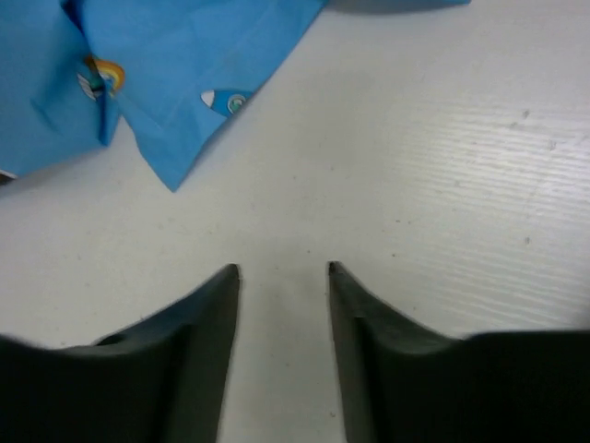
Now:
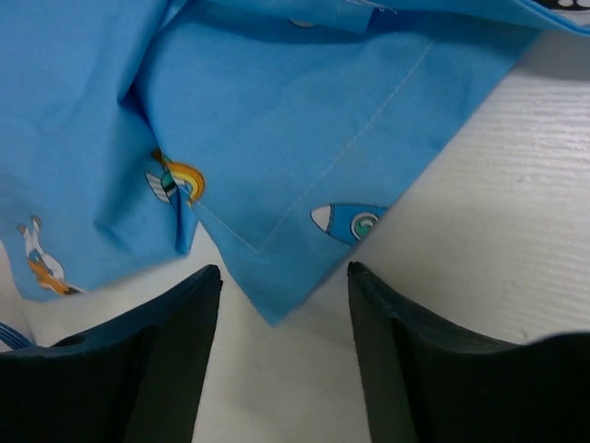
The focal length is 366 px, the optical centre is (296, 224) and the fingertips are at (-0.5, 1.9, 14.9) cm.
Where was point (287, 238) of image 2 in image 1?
[183, 114]
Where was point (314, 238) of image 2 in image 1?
[202, 113]
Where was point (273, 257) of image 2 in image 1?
[172, 131]
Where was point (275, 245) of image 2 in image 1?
[174, 121]
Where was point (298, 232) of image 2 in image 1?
[191, 108]
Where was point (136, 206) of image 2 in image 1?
[67, 97]
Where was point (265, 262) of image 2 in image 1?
[168, 137]
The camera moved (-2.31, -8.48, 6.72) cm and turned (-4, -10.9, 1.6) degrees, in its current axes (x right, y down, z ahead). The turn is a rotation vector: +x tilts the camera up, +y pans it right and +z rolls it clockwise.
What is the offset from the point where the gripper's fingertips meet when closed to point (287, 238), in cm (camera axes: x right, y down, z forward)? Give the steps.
Same point in image 1: (183, 114)
Lens distortion: small
With the camera's turn undone = (183, 114) rotated by (4, 10.9, -1.6) degrees = (251, 93)
Disparity in y = 93 - 238 = -145 px
Pixels from centre = 93 - 224 = -131 px
Depth = (focal length * move down - pixels from centre * move ahead) / disparity = (366 * (-8.48) - (-131) * 6.72) / (-145) = (-3103.68 - (-880.32)) / (-145) = -2223.36 / (-145) = 15.3 cm
Right of the camera = (x - centre x) * depth / focal length = (287 - 296) * 15.3 / 366 = -0.4 cm
Down from the camera = (y - centre y) * depth / focal length = (238 - 224) * 15.3 / 366 = 0.6 cm
Offset = (right, down, depth) - fingertips = (-0.4, 0.6, 15.3) - (-0.5, 1.9, 14.9) = (0.1, -1.3, 0.4) cm
Between the fingers? maybe
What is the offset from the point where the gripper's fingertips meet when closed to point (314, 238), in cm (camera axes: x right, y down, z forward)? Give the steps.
Same point in image 1: (202, 113)
Lens distortion: small
With the camera's turn undone = (202, 113) rotated by (4, 10.9, -1.6) degrees = (269, 90)
Disparity in y = 90 - 238 = -148 px
Pixels from centre = 90 - 224 = -134 px
Depth = (focal length * move down - pixels from centre * move ahead) / disparity = (366 * (-8.48) - (-134) * 6.72) / (-148) = (-3103.68 - (-900.48)) / (-148) = -2203.2 / (-148) = 14.9 cm
Right of the camera = (x - centre x) * depth / focal length = (314 - 296) * 14.9 / 366 = 0.7 cm
Down from the camera = (y - centre y) * depth / focal length = (238 - 224) * 14.9 / 366 = 0.6 cm
Offset = (right, down, depth) - fingertips = (0.7, 0.6, 14.9) - (-0.5, 1.9, 14.9) = (1.2, -1.3, 0.0) cm
Between the fingers? maybe
